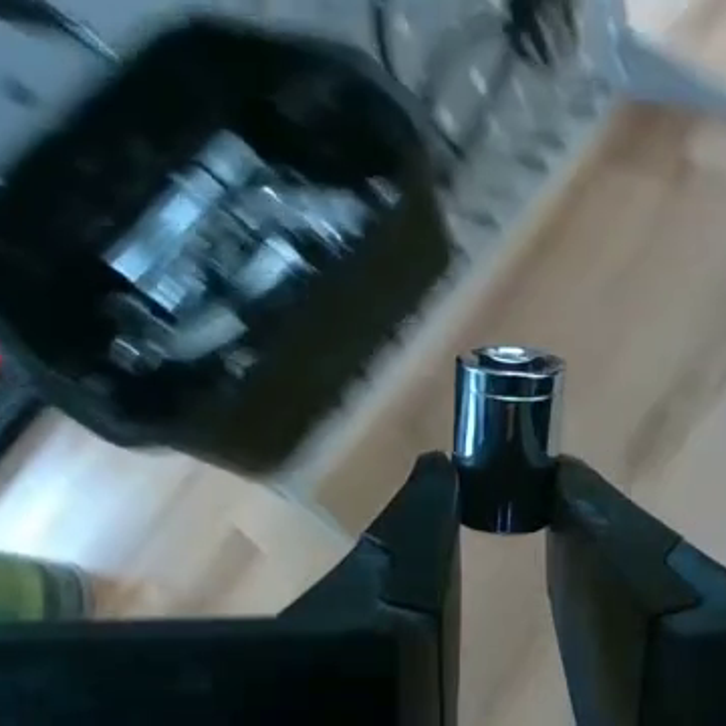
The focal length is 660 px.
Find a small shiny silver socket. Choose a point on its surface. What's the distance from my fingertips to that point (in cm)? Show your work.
Where the fingertips would meet: pixel (504, 483), depth ≈ 11.0 cm
Small shiny silver socket: pixel (509, 432), depth ≈ 9.1 cm
Ahead = object depth - fingertip depth = 9.1 - 11.0 = -1.9 cm
Right of the fingertips ≈ -0.1 cm
Down from the fingertips ≈ -1.0 cm
Distance = √(ahead² + right² + down²) = √((-1.9)² + (-0.1)² + (-1.0)²) = 2.1 cm
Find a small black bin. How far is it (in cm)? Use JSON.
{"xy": [198, 251], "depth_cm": 19.6}
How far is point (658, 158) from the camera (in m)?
0.380
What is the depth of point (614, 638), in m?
0.069
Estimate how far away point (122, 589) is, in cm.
36.7
